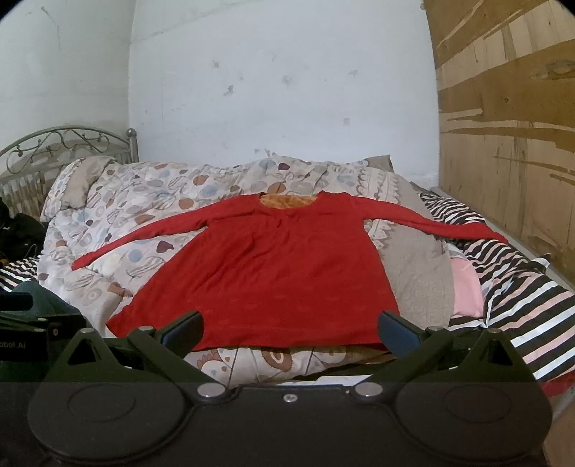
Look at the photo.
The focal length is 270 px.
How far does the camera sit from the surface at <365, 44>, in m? 1.286 metres
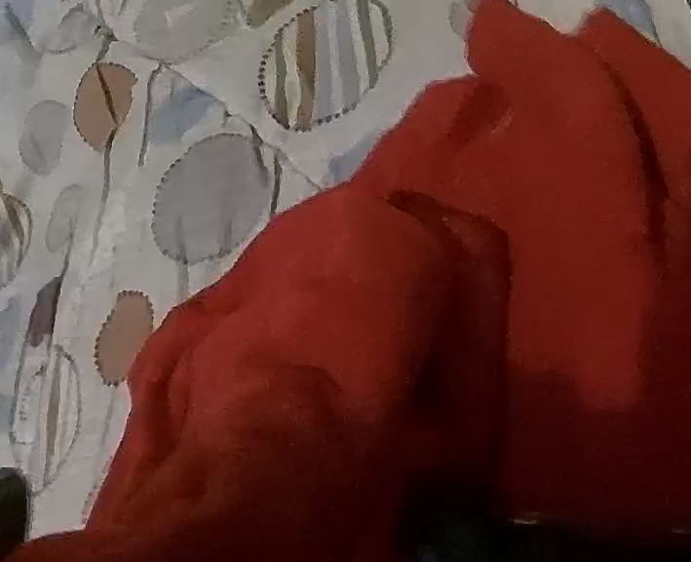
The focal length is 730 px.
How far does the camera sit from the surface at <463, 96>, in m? 0.234 metres
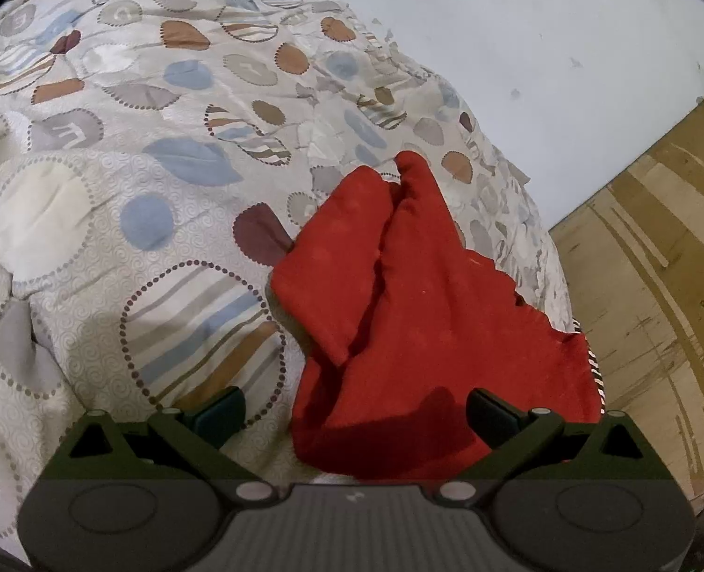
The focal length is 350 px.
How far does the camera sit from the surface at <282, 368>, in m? 0.168 metres
